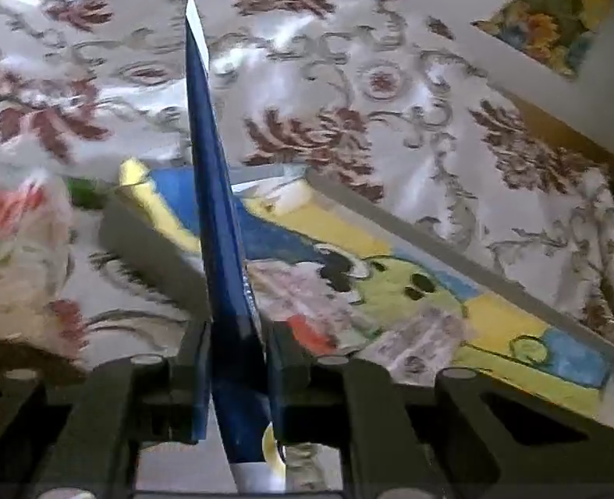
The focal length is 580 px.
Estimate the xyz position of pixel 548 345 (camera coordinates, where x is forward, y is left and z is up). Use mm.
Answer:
(456, -204, -83)

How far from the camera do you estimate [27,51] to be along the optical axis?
0.468 meters

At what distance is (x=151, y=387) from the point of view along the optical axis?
0.098m

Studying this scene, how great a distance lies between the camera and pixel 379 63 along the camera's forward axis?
70.9 cm

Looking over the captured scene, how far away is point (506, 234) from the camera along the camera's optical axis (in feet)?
2.009

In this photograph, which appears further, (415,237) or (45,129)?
(415,237)

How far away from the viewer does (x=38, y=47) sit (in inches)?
19.25

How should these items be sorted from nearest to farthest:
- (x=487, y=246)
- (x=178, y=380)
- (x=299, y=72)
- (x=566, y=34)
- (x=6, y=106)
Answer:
(x=178, y=380), (x=6, y=106), (x=487, y=246), (x=299, y=72), (x=566, y=34)

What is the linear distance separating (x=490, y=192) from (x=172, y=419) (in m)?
0.596

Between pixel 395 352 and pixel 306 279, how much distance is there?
0.397 feet

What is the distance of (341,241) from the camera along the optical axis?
1.666ft

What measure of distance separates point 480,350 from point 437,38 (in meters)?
0.539

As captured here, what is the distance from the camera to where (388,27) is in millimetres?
758

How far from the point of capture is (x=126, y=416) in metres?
0.078

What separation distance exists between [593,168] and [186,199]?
0.747m

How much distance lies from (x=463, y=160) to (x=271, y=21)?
287 millimetres

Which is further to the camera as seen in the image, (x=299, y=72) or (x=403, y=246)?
(x=299, y=72)

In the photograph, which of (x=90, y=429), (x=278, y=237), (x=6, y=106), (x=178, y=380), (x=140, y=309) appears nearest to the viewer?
(x=90, y=429)

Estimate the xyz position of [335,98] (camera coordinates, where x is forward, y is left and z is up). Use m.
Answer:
(0.653, -0.035, 0.173)

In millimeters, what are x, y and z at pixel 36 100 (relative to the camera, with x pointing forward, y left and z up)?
(435, 225, 122)

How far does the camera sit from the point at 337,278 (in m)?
0.444

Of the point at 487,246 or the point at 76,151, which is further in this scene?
the point at 487,246

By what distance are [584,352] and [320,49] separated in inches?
18.27
